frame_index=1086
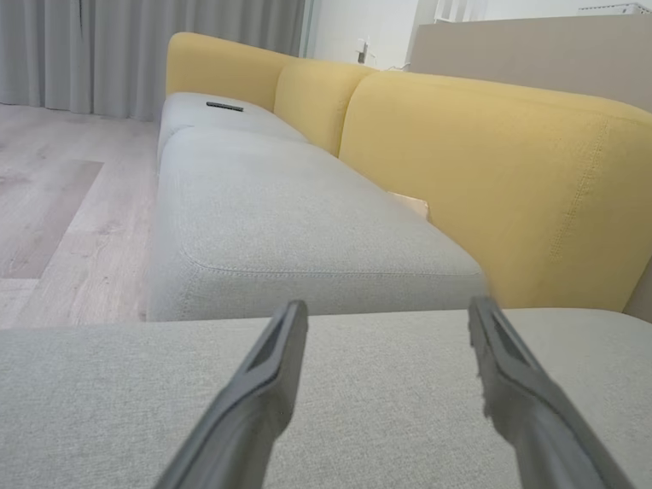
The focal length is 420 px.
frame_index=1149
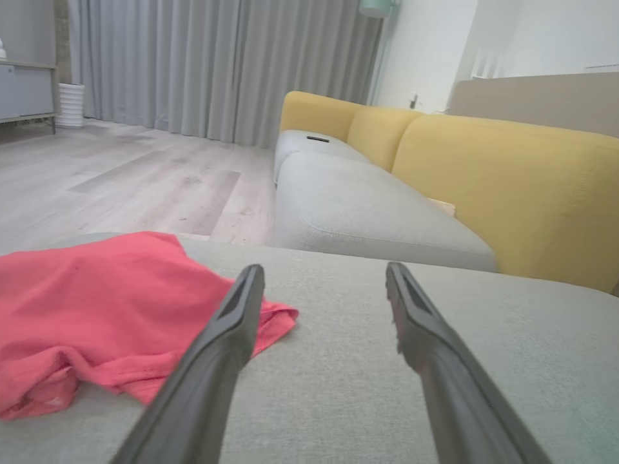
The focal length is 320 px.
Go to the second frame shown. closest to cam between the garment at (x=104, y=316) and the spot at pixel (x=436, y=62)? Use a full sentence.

Of the garment at (x=104, y=316) and the spot at pixel (x=436, y=62), the lower depth value goes to the garment at (x=104, y=316).

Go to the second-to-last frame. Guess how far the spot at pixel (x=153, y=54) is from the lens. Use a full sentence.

Measured from the camera, the spot at pixel (x=153, y=54) is 335cm away.

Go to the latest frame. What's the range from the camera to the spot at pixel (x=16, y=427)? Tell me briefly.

The spot at pixel (x=16, y=427) is at a depth of 19cm.

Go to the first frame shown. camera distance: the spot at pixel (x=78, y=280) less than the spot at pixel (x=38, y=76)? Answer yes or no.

Yes.

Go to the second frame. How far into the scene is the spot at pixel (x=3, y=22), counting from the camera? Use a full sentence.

The camera is separated from the spot at pixel (x=3, y=22) by 230cm.

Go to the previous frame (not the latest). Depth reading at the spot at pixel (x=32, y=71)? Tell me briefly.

The camera depth at the spot at pixel (x=32, y=71) is 316cm.

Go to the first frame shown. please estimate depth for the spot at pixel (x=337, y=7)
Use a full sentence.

Measured from the camera, the spot at pixel (x=337, y=7) is 275cm away.

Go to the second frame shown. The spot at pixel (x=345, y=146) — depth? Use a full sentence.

The z-distance from the camera to the spot at pixel (x=345, y=146) is 223cm.

